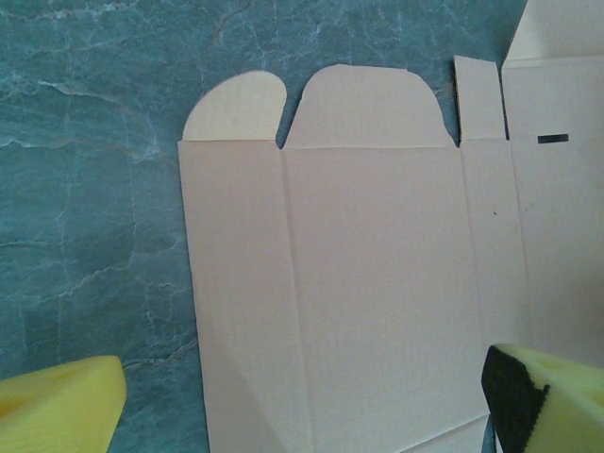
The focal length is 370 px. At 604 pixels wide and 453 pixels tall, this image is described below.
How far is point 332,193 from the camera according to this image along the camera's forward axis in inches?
6.43

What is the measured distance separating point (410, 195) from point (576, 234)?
0.429 feet

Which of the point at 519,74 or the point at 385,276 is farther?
the point at 519,74

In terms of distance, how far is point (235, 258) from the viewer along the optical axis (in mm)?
145

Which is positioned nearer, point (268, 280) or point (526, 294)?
point (268, 280)

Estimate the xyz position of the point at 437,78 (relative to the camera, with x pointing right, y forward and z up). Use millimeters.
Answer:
(73, 192, 77)

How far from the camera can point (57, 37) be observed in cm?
12.5

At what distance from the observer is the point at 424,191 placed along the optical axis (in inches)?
7.24

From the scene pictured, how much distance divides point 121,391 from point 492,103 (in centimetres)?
22.1

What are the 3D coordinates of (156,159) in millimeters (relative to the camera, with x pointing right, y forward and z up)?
(-52, 136, 25)

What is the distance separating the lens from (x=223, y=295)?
0.466 feet

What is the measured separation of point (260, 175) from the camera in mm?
151

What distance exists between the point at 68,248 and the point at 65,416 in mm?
69

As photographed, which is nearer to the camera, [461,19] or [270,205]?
[270,205]

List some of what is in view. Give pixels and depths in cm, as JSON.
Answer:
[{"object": "sheet", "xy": [377, 283], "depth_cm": 17.0}, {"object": "card", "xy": [302, 406], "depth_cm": 15.2}]

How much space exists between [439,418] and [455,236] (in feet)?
0.295

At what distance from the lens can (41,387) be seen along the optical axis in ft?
0.231

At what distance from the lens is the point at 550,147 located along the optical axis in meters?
0.225
